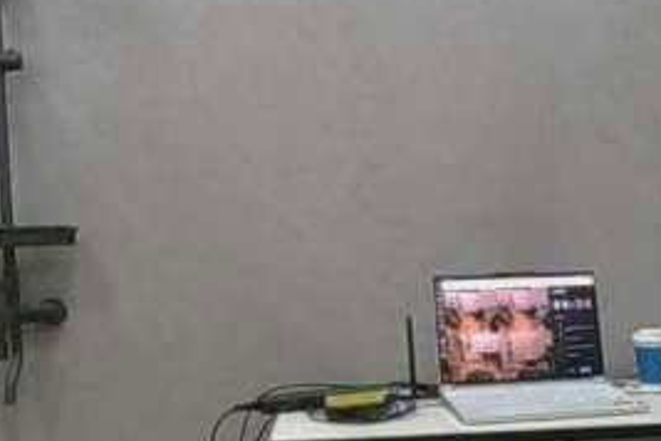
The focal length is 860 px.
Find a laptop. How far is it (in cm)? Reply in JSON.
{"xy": [521, 333], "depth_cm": 173.8}
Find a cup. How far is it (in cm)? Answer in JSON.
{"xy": [652, 345], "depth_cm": 176.4}
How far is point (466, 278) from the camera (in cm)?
173.9
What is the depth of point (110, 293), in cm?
180.7
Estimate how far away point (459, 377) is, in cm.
170.2
